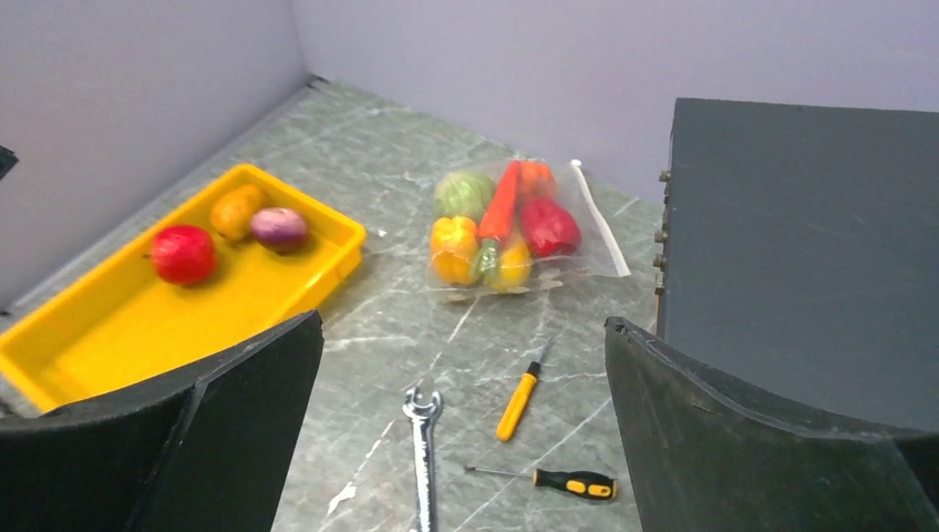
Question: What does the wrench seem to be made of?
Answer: Shiny metal

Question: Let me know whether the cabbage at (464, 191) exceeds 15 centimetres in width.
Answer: no

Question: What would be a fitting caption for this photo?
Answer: Tools and colorful produce on a marbled surface

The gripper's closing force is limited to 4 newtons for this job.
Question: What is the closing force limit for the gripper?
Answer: 4 newtons

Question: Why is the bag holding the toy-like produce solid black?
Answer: The bag isn't black; it is clear, so the produce inside can be seen.

